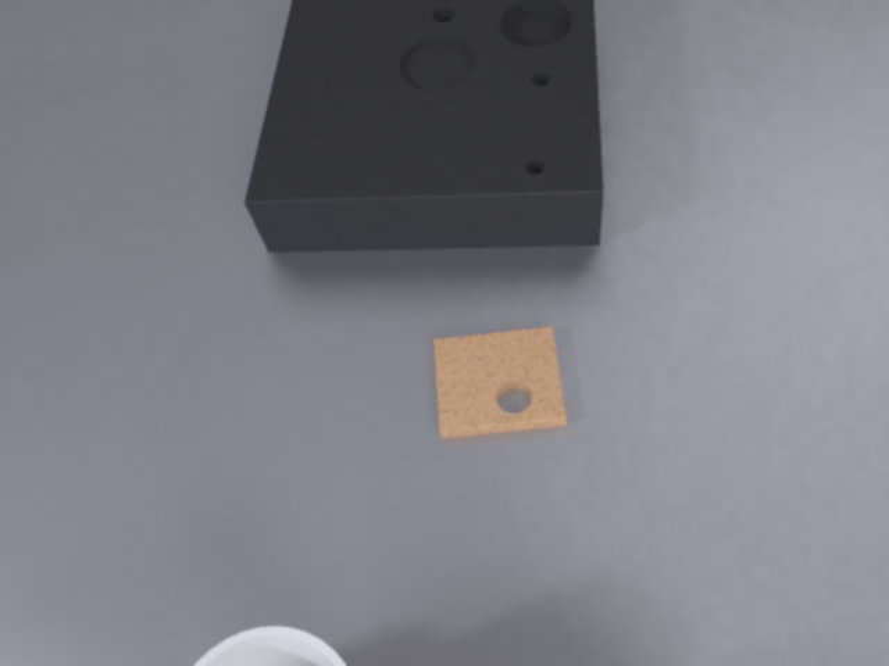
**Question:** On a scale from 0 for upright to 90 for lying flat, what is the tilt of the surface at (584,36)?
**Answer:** 90°

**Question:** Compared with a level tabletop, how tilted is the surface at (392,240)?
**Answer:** 90°

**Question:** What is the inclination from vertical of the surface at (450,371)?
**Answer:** 90°

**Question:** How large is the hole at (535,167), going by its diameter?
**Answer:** 11 millimetres

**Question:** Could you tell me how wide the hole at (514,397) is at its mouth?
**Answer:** 19 millimetres

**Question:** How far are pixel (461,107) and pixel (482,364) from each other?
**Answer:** 157 millimetres

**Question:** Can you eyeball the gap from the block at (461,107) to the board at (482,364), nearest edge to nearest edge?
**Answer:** 60 millimetres

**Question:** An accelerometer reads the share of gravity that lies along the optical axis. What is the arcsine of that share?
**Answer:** 58°

